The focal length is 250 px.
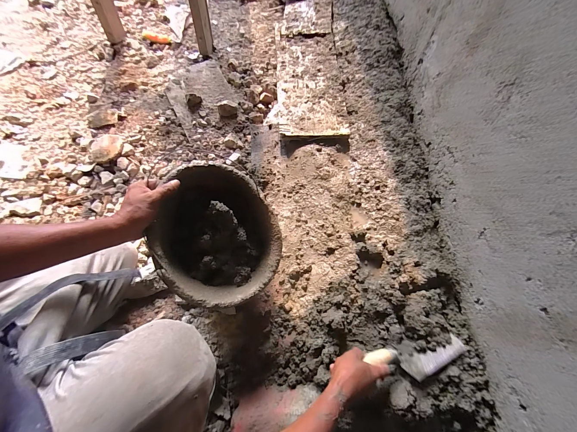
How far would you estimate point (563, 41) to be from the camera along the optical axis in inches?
14.96

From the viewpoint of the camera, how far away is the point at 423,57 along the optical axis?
0.734 metres

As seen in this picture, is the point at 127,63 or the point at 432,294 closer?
the point at 432,294

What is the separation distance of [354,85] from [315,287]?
66.3 centimetres

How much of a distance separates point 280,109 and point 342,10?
52.6cm

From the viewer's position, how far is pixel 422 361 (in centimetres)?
54.1

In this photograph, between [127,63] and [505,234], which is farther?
[127,63]

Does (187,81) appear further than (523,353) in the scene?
Yes

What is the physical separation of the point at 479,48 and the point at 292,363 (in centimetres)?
82.1

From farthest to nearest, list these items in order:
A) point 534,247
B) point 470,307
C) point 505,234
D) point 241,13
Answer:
point 241,13 → point 470,307 → point 505,234 → point 534,247

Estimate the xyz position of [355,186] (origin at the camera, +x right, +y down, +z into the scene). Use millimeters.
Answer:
(194, -84, 717)

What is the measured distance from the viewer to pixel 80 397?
25.3 centimetres

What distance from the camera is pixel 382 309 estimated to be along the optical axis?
590mm

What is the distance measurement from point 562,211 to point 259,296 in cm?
60.4

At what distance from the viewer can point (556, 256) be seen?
1.283 feet

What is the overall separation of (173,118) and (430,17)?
0.810 m

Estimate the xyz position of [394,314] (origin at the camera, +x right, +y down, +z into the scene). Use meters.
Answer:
(0.254, 0.234, 0.593)

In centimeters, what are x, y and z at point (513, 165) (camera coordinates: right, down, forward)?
(42.1, -9.4, 46.5)

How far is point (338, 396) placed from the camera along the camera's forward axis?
41.5 centimetres

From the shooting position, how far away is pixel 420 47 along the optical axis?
0.742 metres

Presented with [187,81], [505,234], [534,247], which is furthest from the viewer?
[187,81]

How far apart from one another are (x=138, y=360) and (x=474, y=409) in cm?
62.8

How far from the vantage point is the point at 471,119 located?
0.557m
